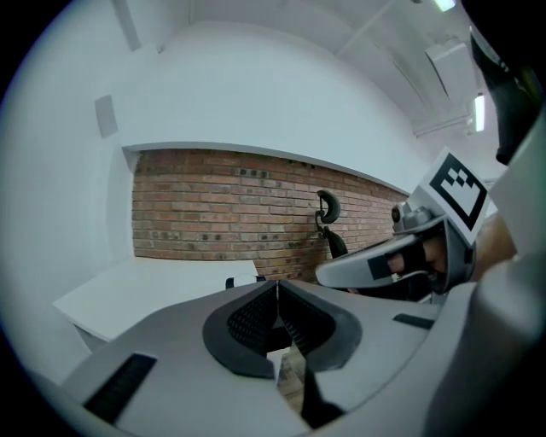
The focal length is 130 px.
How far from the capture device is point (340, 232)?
1022 millimetres

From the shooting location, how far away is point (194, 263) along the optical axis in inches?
25.97

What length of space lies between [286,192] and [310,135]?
415mm

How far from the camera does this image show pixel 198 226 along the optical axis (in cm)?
69.8

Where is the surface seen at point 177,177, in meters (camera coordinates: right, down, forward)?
(-0.582, -0.244, 0.645)

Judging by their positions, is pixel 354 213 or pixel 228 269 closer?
pixel 228 269

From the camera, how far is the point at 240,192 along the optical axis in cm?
76.7

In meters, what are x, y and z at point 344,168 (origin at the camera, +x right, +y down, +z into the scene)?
(0.529, -0.375, 0.876)

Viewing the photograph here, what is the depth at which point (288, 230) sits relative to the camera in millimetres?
875

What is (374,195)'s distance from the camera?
117.0cm

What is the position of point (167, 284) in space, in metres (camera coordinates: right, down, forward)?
(-0.445, 0.279, 0.410)

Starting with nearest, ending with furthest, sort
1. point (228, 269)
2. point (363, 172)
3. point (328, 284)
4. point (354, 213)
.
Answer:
point (328, 284)
point (228, 269)
point (363, 172)
point (354, 213)

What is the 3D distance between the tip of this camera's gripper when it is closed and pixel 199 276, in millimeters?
601

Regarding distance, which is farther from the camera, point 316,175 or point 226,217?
point 316,175

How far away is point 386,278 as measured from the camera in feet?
0.26

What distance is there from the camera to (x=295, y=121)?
705 millimetres

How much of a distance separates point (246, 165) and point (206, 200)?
32.4 centimetres

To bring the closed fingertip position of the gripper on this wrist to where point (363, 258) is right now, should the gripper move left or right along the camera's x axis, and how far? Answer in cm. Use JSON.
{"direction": "right", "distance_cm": 6.8}

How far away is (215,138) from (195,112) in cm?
21.5

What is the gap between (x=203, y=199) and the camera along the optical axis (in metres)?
0.70

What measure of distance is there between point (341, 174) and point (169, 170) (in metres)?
1.27

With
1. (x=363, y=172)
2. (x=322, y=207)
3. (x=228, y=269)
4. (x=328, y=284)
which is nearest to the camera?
(x=328, y=284)

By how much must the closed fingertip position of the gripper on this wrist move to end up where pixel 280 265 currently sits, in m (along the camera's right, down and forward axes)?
(0.032, 0.281, 0.755)

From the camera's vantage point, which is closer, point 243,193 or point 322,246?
point 243,193

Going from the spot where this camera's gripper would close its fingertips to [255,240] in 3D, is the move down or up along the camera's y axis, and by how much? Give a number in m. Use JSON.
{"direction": "down", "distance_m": 0.089}

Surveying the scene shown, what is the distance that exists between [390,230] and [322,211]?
4.399ft

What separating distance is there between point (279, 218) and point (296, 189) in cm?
23.8
